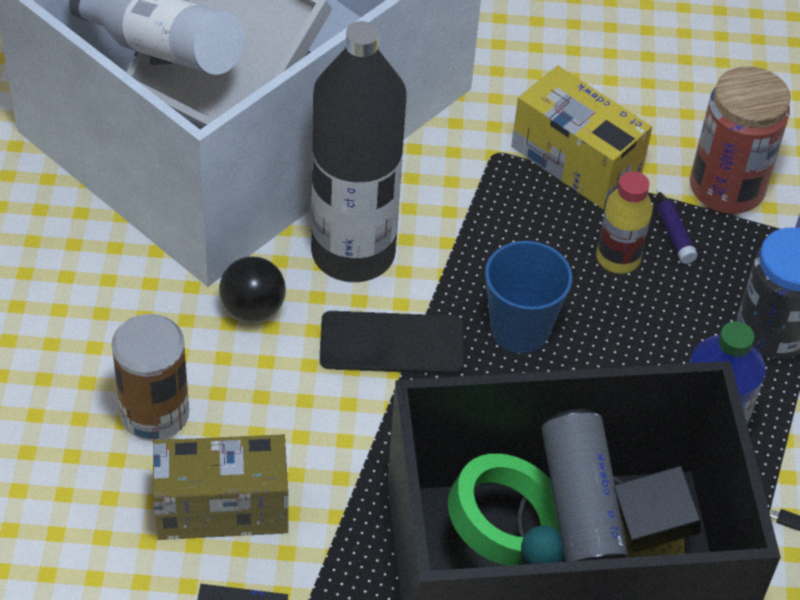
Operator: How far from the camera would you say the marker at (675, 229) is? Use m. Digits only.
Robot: 1.98
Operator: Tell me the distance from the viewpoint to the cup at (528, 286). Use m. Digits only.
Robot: 1.90
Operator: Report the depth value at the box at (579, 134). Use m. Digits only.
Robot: 1.97
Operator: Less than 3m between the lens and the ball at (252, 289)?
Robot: Yep
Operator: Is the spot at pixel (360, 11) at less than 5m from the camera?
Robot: Yep
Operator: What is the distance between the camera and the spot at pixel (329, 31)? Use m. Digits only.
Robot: 2.15
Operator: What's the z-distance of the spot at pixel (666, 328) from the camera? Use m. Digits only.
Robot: 1.92
